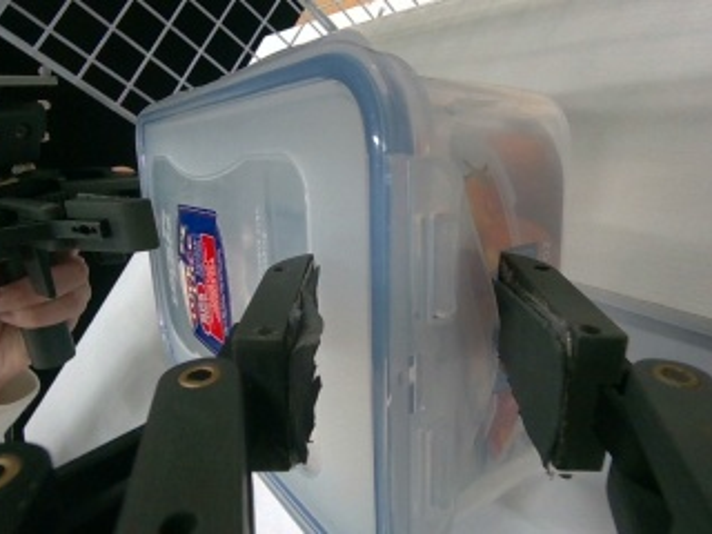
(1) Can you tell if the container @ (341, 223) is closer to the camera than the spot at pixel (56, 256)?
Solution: Yep
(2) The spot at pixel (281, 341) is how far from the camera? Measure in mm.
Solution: Depth: 70 millimeters.
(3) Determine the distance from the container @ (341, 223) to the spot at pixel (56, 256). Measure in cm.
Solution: Looks like 23.5 centimeters.
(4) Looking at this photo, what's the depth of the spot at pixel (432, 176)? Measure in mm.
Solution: About 80 millimeters.
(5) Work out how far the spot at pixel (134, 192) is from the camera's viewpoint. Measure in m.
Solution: The spot at pixel (134, 192) sits about 0.271 meters away.
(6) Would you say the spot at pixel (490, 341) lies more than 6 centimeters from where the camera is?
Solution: Yep
